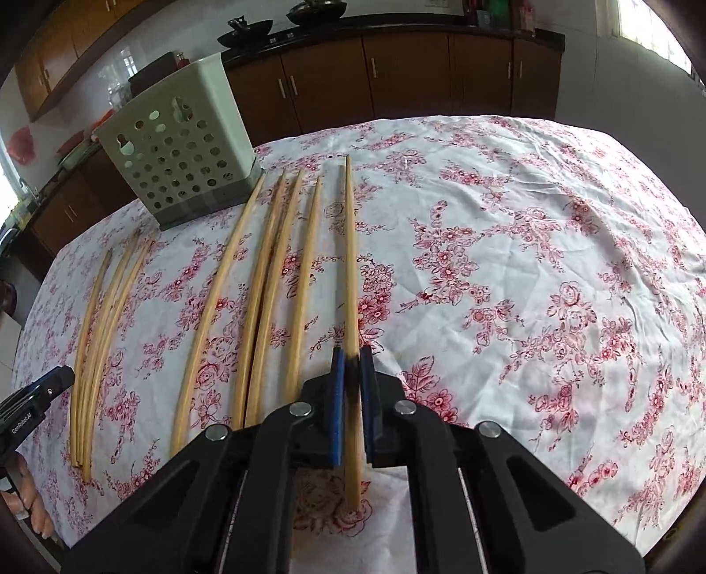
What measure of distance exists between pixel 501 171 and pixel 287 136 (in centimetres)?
129.2

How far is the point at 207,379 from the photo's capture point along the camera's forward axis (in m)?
0.135

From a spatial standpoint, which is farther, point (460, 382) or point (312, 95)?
point (312, 95)

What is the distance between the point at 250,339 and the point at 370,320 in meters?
0.068

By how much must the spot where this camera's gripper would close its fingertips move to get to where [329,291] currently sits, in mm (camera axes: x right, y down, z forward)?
(-14, -34, 29)

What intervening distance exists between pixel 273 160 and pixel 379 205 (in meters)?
0.157

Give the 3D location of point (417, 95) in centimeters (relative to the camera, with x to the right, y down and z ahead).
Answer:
(32.4, -95.3, 108.3)

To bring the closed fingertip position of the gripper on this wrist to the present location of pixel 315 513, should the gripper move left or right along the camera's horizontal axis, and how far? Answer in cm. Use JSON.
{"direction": "left", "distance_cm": 1.8}

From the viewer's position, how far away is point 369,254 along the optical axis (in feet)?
0.560

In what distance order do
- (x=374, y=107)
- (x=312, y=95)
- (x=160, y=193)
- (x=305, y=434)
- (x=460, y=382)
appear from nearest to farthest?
(x=305, y=434), (x=460, y=382), (x=160, y=193), (x=312, y=95), (x=374, y=107)

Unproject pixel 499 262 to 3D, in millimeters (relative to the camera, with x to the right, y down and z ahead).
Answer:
(91, -15, 150)

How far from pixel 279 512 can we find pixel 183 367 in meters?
0.138

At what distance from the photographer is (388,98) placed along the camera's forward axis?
1.098 metres

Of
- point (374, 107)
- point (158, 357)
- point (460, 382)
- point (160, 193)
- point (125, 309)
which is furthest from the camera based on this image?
point (374, 107)

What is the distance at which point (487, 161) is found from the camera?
22.2 cm

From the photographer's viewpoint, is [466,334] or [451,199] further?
[451,199]

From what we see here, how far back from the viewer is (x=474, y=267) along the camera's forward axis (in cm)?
15.1

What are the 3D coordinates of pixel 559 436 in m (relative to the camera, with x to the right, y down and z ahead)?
(0.098, 0.071, 0.086)

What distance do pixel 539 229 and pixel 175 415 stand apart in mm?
270

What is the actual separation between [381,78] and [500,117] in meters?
1.039

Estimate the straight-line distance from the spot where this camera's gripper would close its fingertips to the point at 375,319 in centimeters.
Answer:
2.6

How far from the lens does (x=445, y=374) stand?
0.119 meters

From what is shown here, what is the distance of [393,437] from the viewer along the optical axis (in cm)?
6.6

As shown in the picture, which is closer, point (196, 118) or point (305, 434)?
point (305, 434)

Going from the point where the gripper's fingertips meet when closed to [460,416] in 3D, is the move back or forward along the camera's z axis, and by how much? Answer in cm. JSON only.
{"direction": "back", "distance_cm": 2.4}

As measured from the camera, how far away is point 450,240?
0.548ft

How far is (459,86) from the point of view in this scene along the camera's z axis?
1.028 meters
